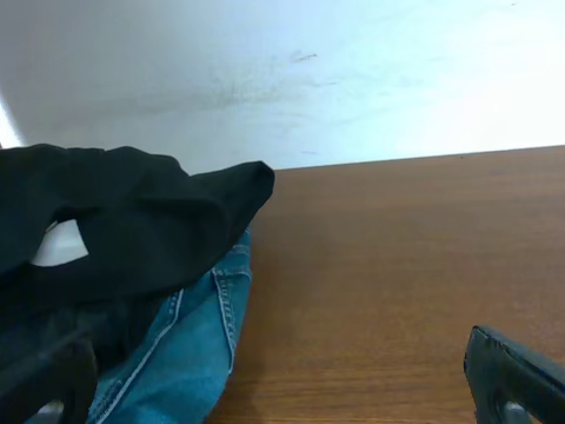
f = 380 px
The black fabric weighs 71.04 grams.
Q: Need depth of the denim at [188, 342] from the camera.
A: Approximately 28.0 centimeters
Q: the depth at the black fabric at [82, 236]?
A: Approximately 23.0 centimeters
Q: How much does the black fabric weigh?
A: 71.04 grams
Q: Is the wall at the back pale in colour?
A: Yes, the wall is pale.
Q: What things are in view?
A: Black fabric, blue denim, a wooden surface, a pale wall, gripper fingers
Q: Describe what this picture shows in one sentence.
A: A pile of black fabric and blue denim lies on the left side of a brown wooden surface, with a pale wall behind it and dark gripper fingers at the lower edges.
